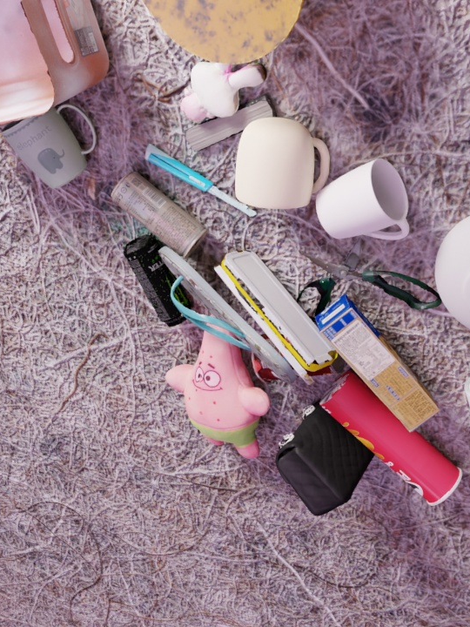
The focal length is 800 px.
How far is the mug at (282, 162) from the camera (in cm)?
99.0
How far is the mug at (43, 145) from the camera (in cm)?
111.6
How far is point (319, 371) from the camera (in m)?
1.11
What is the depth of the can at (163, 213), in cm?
112.2
